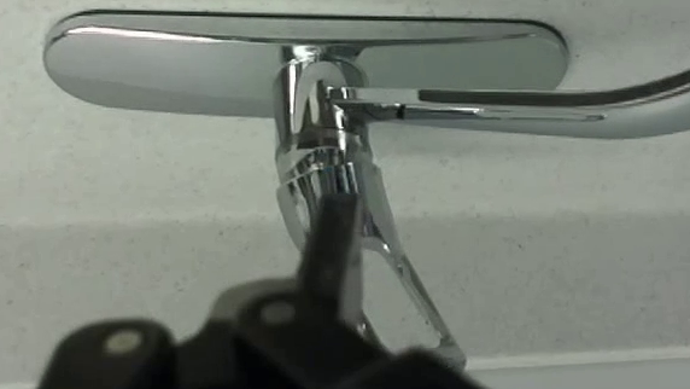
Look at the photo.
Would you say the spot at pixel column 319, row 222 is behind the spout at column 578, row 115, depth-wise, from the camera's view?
No
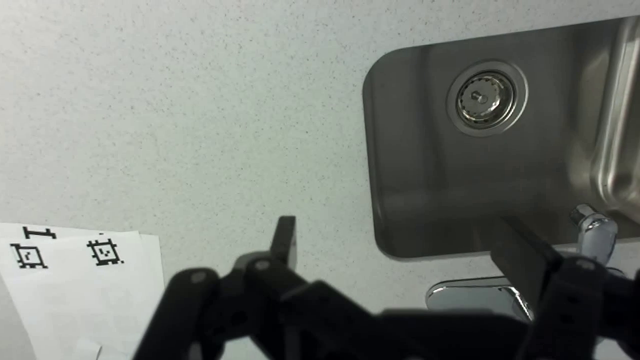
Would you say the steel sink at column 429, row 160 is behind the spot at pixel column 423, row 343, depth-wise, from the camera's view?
Yes
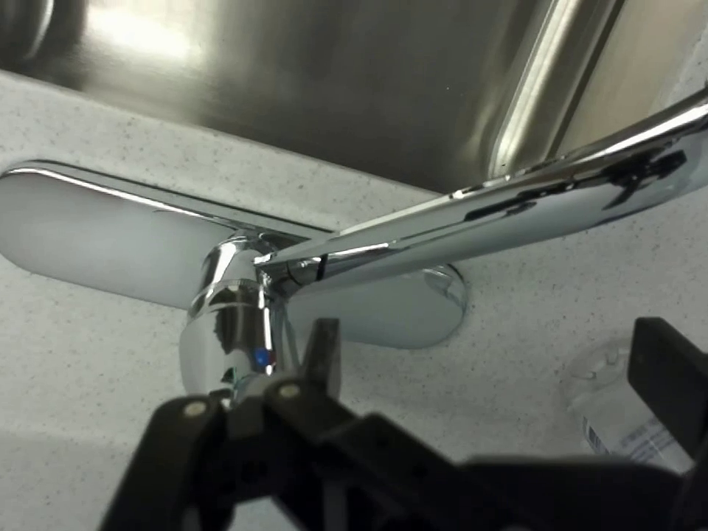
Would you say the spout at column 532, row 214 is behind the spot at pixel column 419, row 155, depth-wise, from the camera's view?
No
